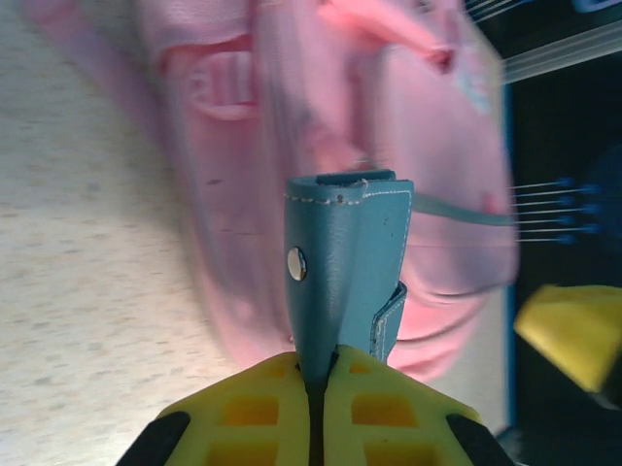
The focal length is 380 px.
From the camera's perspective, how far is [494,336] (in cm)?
65.7

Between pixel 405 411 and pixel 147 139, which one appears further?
pixel 147 139

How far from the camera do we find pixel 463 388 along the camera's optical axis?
21.74 inches

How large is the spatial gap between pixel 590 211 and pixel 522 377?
34.0 centimetres

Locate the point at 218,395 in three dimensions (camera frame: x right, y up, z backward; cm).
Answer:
(-1.7, -3.0, -6.8)

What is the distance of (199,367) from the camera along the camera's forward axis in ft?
0.833

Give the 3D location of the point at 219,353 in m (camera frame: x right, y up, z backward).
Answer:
(-0.064, -0.085, -0.265)

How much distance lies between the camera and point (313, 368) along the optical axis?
3.00 inches

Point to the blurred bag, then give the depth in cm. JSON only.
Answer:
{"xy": [409, 126], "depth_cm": 20.6}

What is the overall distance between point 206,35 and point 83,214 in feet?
0.384

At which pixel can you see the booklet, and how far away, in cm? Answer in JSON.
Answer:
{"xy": [345, 277], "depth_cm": 7.8}

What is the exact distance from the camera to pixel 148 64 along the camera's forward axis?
0.235m

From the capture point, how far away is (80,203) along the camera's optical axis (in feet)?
0.679

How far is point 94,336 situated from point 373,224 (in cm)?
18.9

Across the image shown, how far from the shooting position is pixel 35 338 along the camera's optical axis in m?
0.190

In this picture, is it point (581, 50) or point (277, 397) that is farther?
point (581, 50)

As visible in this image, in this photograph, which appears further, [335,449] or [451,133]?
[451,133]

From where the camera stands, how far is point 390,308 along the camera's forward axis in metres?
0.122

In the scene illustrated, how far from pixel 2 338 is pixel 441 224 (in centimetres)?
23.6
